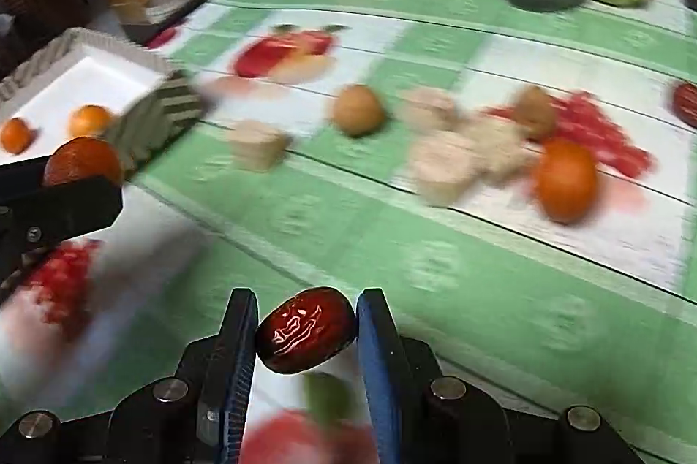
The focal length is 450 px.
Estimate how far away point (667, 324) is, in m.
0.117
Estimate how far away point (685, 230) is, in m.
0.136
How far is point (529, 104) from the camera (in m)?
0.183
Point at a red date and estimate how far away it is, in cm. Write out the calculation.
Pixel: (306, 329)
Endpoints: (262, 362), (350, 301)
Apparent size = sqrt((350 - 262)**2 + (362 - 301)**2) = 107 px
Physical size ~ 2.8 cm
Distance = focal length * physical size / apparent size = 450 * 2.8 / 107 = 11.8 cm
